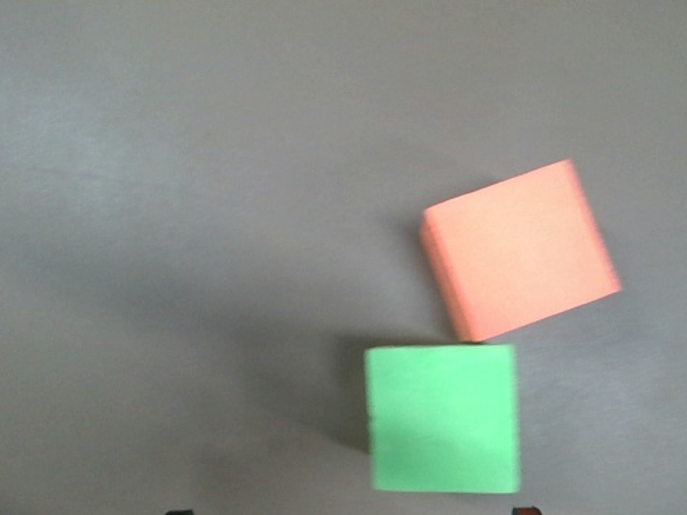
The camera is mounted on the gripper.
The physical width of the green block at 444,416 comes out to 5.9cm.
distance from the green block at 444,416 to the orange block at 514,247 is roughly 7.4cm
